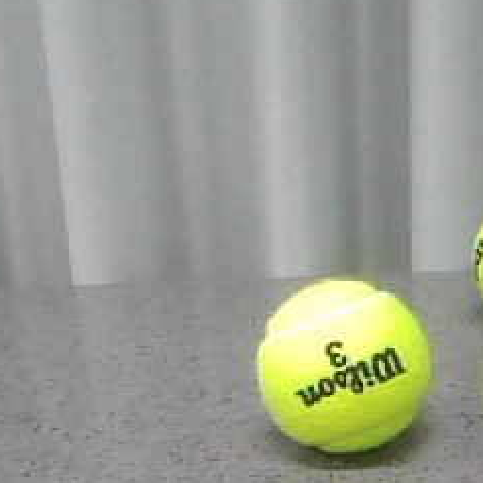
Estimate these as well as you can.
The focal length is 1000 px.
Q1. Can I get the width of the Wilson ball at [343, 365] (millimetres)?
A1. 66

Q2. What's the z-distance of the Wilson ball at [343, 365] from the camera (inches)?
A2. 14.3

